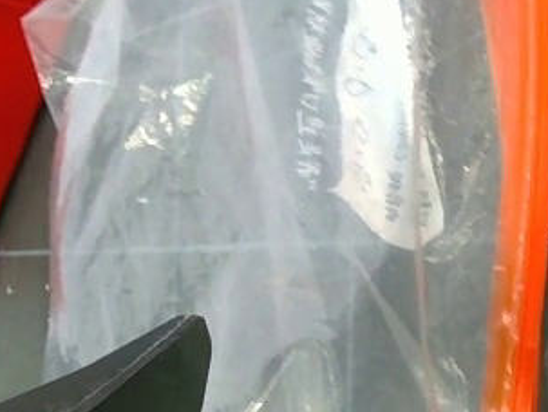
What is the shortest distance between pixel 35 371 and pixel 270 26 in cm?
27.5

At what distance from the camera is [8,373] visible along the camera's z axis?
1.487 ft

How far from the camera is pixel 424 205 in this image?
0.718 feet

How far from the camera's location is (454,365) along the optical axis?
0.21m

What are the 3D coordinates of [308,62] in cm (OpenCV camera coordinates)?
(1.2, -4.7, 23.6)

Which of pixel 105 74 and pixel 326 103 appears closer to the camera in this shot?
pixel 326 103

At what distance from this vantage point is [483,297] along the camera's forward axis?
206mm

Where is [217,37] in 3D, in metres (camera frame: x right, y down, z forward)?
(-0.019, -0.060, 0.263)

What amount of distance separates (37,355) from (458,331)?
11.54 inches

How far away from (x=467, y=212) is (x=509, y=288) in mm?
49

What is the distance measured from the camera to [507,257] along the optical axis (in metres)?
0.17

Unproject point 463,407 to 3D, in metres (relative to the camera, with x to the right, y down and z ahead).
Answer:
(0.056, 0.060, 0.202)

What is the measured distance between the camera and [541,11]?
0.18 metres

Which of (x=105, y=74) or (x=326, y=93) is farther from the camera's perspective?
(x=105, y=74)

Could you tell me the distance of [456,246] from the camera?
21.4 cm

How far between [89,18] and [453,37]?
165 mm

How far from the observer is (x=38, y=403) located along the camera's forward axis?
0.10m

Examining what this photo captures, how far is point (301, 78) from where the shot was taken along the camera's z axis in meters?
0.24

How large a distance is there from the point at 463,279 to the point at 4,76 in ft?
0.97
